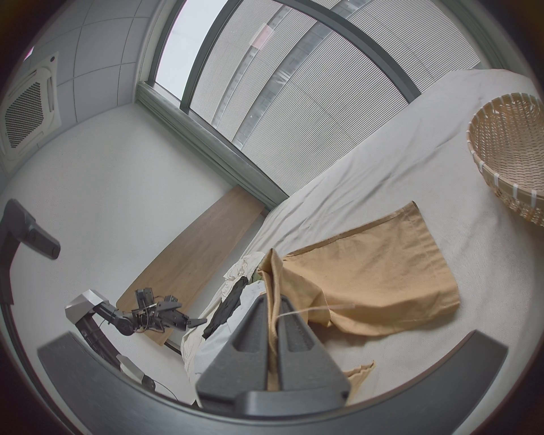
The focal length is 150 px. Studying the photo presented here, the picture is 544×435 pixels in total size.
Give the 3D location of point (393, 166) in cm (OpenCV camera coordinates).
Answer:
(38.8, -16.4, 36.5)

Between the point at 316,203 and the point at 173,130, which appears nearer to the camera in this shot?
the point at 316,203

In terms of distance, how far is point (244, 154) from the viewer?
4.820 ft

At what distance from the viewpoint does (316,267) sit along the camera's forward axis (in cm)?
37.3

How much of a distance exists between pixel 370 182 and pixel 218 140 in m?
1.396

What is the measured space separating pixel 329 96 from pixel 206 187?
1.322 m

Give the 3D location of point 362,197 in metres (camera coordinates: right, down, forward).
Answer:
(0.283, -0.063, 0.410)

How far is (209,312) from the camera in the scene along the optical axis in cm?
72.6

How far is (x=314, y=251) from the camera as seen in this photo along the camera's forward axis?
1.413ft

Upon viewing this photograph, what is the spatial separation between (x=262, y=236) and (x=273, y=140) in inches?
34.27

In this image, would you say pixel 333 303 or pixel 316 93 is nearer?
pixel 333 303

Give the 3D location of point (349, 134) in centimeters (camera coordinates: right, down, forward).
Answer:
(59.6, -64.3, 94.9)

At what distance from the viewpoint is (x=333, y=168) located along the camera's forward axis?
36.58 inches

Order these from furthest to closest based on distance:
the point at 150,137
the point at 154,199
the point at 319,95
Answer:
the point at 150,137, the point at 154,199, the point at 319,95

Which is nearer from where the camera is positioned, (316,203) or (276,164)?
(316,203)

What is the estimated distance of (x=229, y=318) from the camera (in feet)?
1.509

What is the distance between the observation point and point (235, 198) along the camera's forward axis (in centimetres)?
143.3

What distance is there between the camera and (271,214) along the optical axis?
4.606 feet

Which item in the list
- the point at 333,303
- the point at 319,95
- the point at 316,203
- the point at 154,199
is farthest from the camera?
the point at 154,199

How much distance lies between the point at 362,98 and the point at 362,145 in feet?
1.358

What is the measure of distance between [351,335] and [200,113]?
202.5 cm

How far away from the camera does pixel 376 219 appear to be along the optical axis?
0.295m

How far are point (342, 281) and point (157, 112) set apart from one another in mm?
2269
